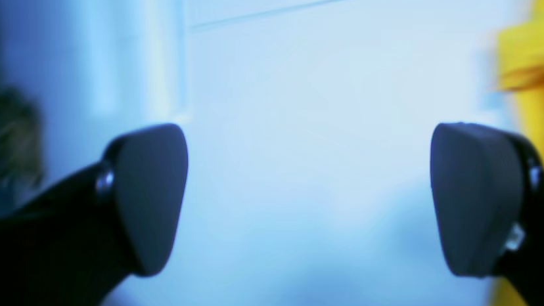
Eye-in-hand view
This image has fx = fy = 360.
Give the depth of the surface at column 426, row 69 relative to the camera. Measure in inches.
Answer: 8.9 inches
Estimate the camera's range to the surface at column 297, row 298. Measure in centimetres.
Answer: 33.6 centimetres
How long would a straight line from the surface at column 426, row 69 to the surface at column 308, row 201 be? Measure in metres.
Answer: 0.150 metres
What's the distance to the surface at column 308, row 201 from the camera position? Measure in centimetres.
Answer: 31.5 centimetres
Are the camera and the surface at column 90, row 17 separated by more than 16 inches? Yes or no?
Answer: Yes
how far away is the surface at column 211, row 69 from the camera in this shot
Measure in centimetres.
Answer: 38.5 centimetres
